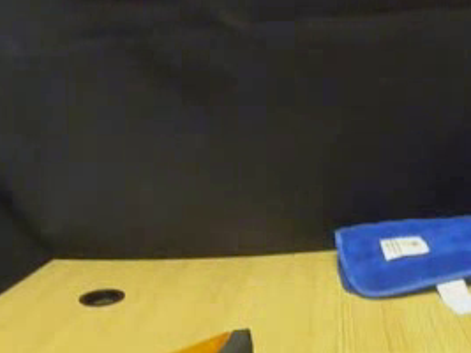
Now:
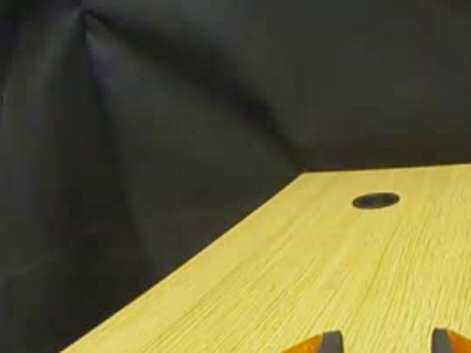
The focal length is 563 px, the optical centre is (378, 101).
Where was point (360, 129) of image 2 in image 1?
[103, 221]
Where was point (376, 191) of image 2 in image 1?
[106, 286]
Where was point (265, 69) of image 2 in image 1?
[5, 157]
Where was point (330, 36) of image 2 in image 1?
[61, 127]
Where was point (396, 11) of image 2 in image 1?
[120, 104]
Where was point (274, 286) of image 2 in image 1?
out of view
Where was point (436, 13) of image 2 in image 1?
[158, 107]
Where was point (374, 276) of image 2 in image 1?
out of view
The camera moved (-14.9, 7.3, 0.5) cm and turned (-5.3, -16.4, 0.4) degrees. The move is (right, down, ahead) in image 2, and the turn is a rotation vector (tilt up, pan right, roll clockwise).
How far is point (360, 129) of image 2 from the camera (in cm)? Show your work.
Same point in image 1: (103, 221)
Lens distortion: too large to triangulate
Estimated depth: about 77.5 cm
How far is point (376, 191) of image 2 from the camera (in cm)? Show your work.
Same point in image 1: (106, 286)
Lens distortion: too large to triangulate
Estimated depth: about 70.0 cm
